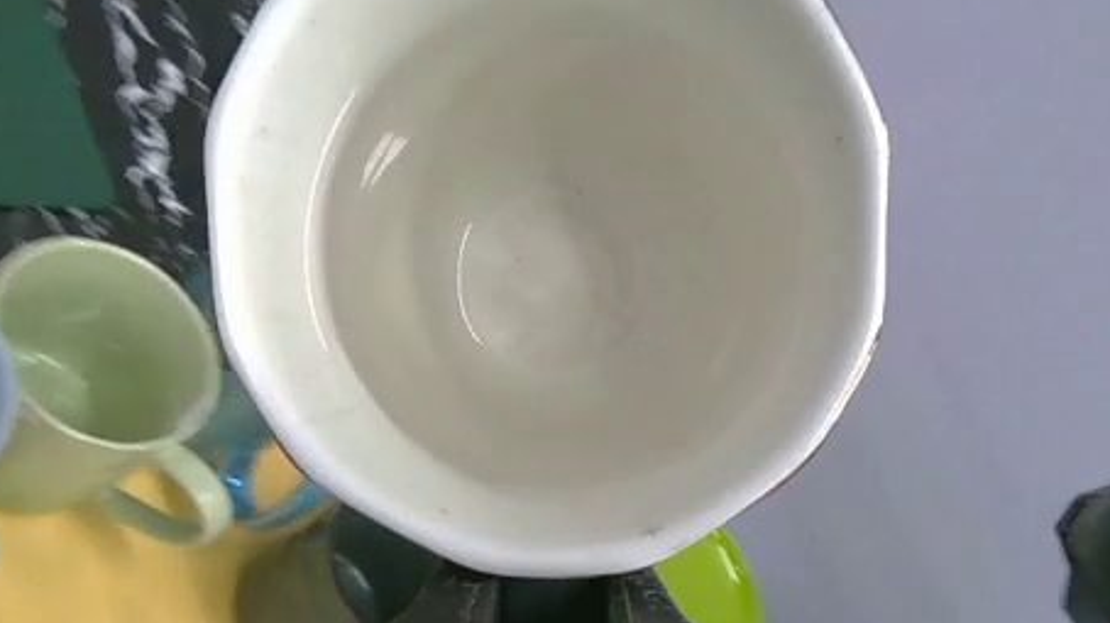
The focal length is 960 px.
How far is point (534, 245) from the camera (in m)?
0.127
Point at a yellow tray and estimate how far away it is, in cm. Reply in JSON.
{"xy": [89, 612], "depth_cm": 39.9}
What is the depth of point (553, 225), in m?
0.127
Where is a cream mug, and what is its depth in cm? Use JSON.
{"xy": [551, 150], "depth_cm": 12.4}
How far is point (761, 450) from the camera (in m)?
0.120
